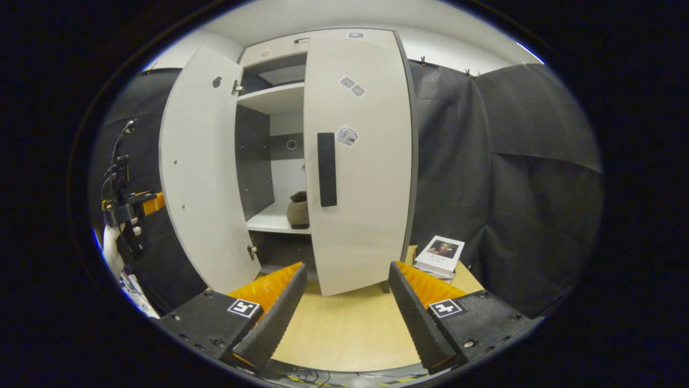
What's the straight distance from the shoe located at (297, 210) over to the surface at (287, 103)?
418 mm

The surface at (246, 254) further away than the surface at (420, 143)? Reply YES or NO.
NO

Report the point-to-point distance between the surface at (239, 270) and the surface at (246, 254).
70 mm

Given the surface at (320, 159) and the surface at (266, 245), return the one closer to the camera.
the surface at (320, 159)

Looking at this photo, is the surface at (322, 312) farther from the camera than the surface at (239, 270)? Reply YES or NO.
YES

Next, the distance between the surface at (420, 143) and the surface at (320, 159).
841 mm

